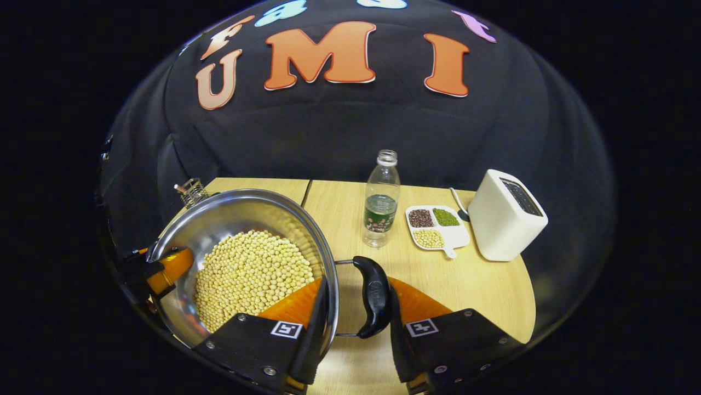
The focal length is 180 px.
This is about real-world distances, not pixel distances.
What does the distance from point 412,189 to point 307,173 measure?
15.47 inches

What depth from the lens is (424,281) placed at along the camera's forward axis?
288 mm

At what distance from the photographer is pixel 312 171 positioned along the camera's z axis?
25.53 inches

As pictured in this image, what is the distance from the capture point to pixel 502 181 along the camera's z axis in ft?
1.068

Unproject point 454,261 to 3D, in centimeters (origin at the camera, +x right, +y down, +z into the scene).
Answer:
(22.6, 14.9, 31.9)

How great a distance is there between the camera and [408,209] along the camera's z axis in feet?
1.512

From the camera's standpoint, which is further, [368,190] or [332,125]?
[332,125]

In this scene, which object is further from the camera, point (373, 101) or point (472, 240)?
point (373, 101)

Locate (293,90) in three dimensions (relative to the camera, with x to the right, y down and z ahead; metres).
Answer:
(-0.186, -0.398, 0.429)

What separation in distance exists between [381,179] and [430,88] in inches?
16.67

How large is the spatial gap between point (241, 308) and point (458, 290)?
1.186 ft

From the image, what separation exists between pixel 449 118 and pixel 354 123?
323 mm

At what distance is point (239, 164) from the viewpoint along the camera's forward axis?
616mm

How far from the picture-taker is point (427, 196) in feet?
1.786

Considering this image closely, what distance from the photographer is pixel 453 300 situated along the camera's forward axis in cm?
24.1

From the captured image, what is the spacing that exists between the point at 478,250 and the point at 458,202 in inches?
8.25

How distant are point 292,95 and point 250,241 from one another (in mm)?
503

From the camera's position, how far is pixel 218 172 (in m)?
0.648

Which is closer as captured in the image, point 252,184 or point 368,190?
point 368,190

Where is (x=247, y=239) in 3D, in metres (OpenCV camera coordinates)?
(-0.149, 0.061, 0.213)

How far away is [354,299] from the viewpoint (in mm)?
268

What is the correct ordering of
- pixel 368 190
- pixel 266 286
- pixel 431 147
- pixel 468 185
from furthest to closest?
pixel 468 185
pixel 431 147
pixel 368 190
pixel 266 286

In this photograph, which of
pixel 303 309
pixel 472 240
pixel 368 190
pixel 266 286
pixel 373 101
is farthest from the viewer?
pixel 373 101
